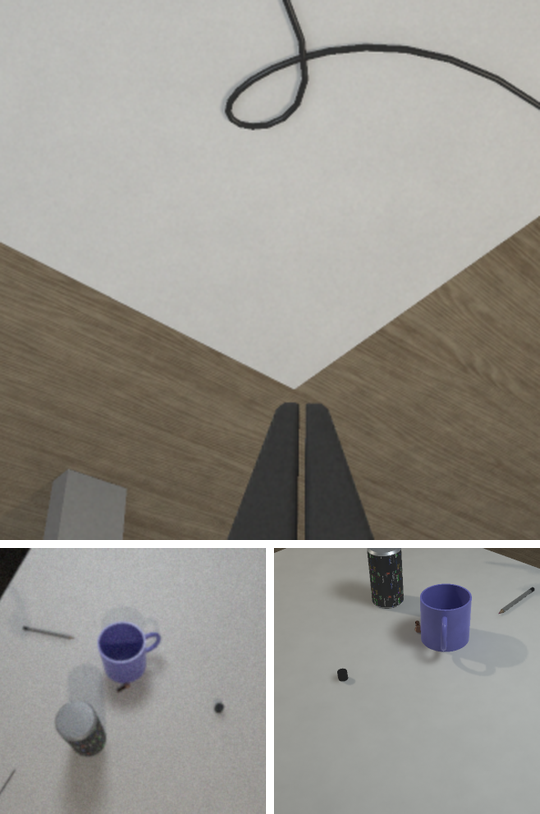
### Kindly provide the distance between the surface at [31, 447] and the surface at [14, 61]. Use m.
About 1.59 m, straight-line.

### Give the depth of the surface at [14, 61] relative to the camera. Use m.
The camera is 0.29 m from the surface at [14, 61].

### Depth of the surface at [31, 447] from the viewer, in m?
It's roughly 1.71 m from the lens.

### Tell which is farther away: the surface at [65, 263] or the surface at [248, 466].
Farther: the surface at [248, 466]

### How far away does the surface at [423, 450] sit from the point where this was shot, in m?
It's roughly 1.87 m from the lens.

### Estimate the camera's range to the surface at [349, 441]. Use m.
About 1.81 m.

